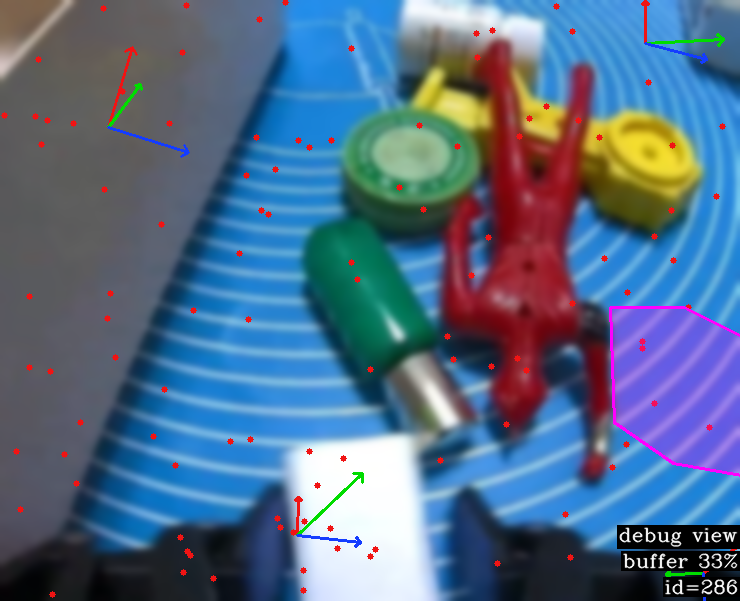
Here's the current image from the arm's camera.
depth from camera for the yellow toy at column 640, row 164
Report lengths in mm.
203 millimetres

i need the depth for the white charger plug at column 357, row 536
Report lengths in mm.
121 millimetres

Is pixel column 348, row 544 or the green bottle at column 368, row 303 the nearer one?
Pixel column 348, row 544

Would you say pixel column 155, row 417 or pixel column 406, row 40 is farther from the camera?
Pixel column 406, row 40

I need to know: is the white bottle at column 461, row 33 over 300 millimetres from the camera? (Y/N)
N

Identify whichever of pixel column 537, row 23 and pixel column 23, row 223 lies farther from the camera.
Pixel column 537, row 23

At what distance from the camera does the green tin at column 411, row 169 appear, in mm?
207 millimetres

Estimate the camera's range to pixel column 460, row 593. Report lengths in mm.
151 millimetres

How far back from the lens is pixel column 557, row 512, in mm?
163 millimetres

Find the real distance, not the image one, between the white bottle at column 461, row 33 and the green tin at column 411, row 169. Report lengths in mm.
74 millimetres

